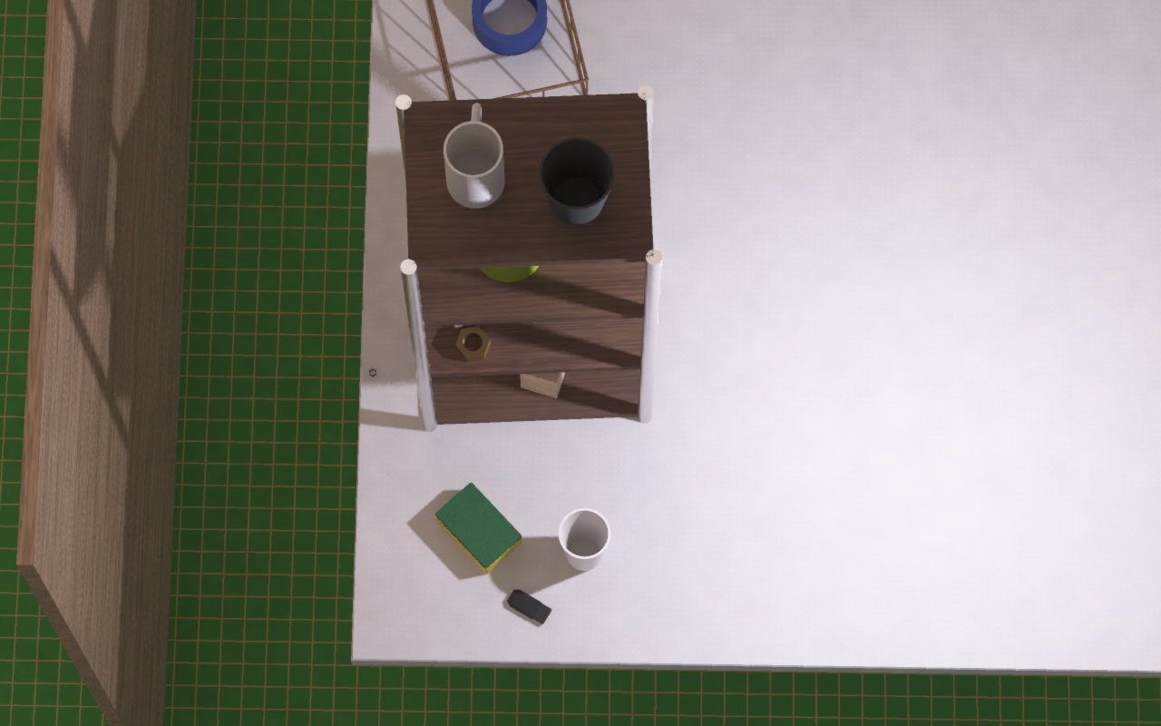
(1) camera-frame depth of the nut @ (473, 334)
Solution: I'd estimate 16.7 ft.
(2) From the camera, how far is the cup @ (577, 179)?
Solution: It's roughly 15.4 ft from the lens.
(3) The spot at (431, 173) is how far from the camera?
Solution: Its depth is about 15.4 ft.
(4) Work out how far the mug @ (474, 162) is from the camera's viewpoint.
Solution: Close to 15.4 ft.
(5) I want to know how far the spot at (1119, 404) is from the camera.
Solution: It's about 17.5 ft away.
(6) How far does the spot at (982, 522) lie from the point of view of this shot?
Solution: Roughly 17.3 ft.
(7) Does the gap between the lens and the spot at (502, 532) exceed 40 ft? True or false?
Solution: False.
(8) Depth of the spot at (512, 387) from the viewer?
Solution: Depth: 17.4 ft.
